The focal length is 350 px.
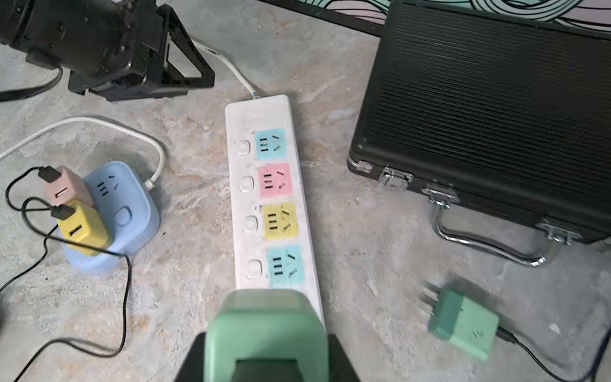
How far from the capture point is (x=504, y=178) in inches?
13.92

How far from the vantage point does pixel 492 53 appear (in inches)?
15.86

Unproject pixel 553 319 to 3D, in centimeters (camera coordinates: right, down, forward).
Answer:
(22.9, 11.0, 37.7)

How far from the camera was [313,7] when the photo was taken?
1.703 feet

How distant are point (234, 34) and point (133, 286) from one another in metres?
0.341

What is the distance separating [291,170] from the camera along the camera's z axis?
383 millimetres

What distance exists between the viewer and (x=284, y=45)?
480 millimetres

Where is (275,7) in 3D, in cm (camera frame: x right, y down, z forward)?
(-4.5, -25.7, 50.1)

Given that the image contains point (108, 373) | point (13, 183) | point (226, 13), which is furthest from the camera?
point (226, 13)

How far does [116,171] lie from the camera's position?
37.5 centimetres

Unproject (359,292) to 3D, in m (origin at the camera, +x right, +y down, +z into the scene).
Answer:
(0.052, 0.093, 0.375)

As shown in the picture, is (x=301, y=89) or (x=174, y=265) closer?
(x=174, y=265)

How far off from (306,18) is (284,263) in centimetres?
33.3

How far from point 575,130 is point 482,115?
3.32 inches

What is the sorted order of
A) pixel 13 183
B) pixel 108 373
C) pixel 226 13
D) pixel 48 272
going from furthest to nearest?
pixel 226 13 → pixel 13 183 → pixel 48 272 → pixel 108 373

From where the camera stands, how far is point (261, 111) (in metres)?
0.407

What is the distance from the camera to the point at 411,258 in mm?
389

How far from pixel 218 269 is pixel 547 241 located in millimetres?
337

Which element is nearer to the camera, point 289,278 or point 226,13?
point 289,278

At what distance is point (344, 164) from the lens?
1.381ft

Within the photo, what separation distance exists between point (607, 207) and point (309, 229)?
0.854ft

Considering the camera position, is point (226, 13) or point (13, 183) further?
point (226, 13)

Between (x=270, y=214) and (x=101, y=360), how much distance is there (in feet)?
0.702
